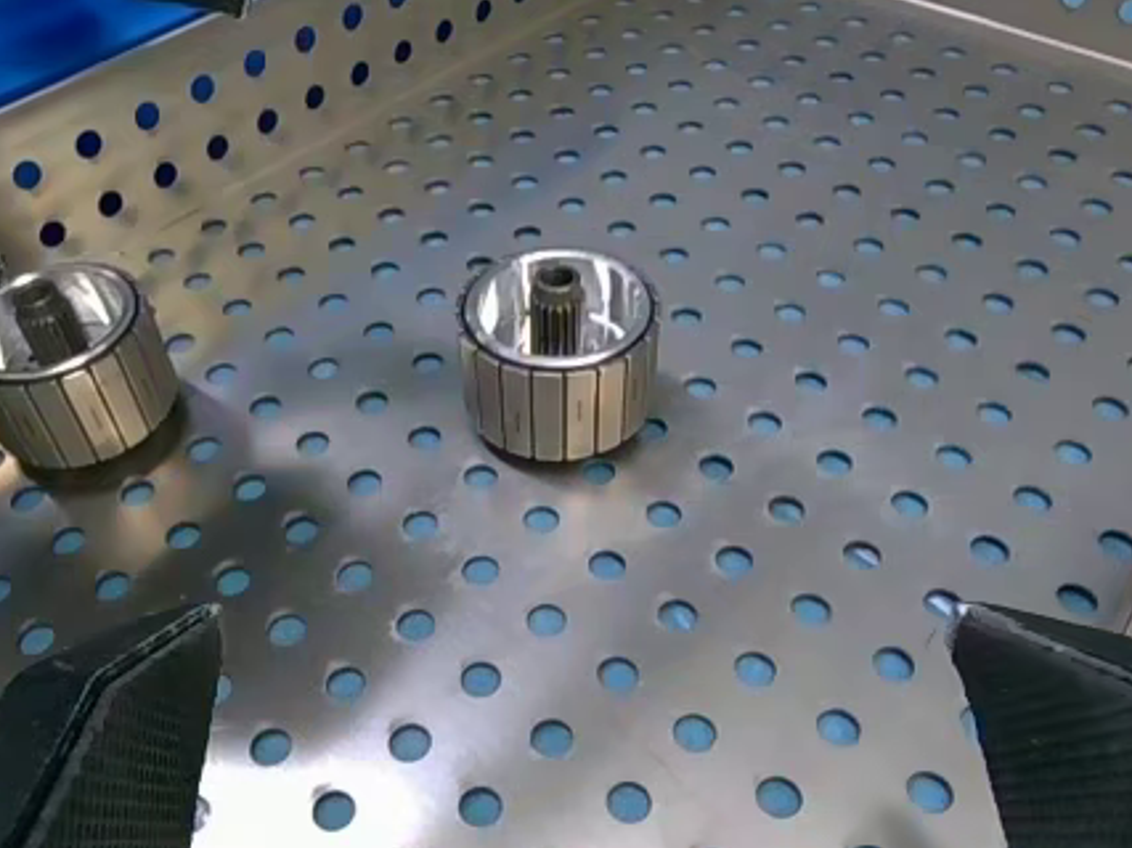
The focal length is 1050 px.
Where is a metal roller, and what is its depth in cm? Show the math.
Position in the image: (558, 321)
Edges: (462, 355), (656, 355)
Size in pixels = 656 - 462 = 194 px
Actual size ≈ 3.3 cm
Distance = focal length * actual size / size in pixels = 1050 * 3.3 / 194 = 17.9 cm
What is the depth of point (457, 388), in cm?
21.0
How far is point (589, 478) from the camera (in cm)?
19.4
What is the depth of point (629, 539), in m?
0.182
